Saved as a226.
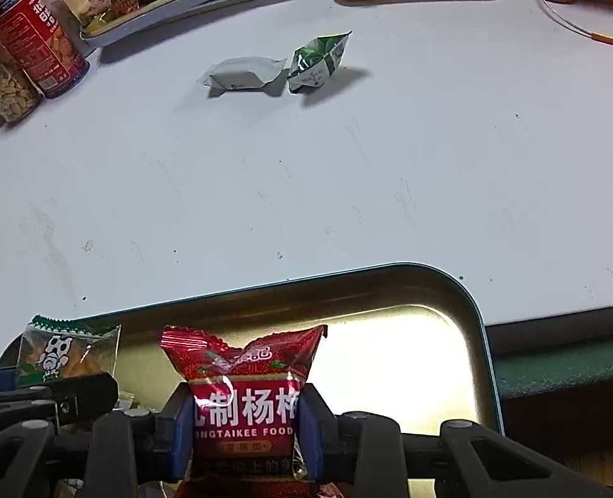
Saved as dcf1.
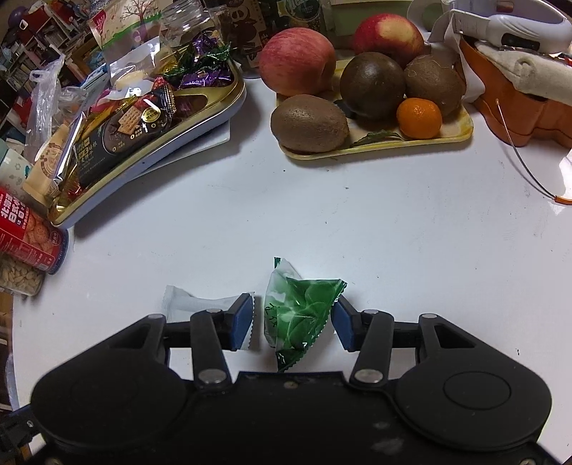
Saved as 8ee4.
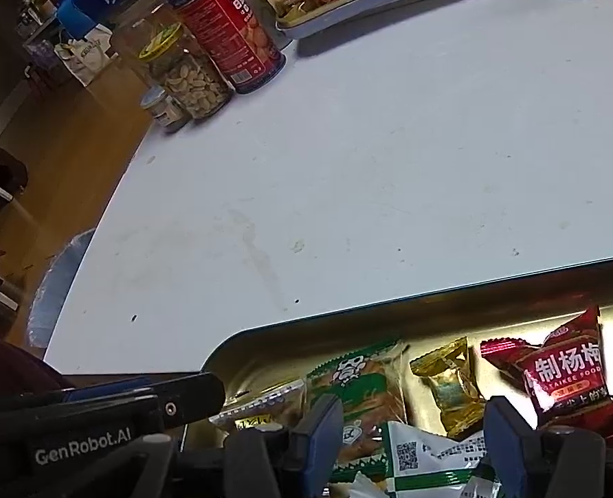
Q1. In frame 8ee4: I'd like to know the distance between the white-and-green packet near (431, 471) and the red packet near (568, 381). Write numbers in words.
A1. Seven centimetres.

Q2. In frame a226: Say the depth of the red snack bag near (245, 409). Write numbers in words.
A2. Twelve centimetres.

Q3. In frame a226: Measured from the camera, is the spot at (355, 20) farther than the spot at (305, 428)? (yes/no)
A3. Yes.

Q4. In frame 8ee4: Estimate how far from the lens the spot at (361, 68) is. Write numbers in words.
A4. Fifty-one centimetres.

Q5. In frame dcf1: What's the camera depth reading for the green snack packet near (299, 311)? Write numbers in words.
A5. Thirteen centimetres.

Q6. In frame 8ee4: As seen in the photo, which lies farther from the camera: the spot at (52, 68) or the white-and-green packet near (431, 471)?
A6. The spot at (52, 68).

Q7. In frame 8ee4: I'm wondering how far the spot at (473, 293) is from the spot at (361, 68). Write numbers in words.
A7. Thirty-four centimetres.

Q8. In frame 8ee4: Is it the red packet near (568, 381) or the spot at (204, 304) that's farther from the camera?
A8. The spot at (204, 304).

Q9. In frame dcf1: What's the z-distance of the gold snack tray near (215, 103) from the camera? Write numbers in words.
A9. Twenty-two centimetres.

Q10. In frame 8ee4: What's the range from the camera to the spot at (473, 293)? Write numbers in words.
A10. Twenty-five centimetres.

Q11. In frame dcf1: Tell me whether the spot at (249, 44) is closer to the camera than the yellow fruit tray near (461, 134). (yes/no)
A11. No.

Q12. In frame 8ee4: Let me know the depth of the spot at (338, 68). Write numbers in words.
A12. Fifty-four centimetres.

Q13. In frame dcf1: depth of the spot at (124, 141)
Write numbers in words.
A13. Twenty-one centimetres.

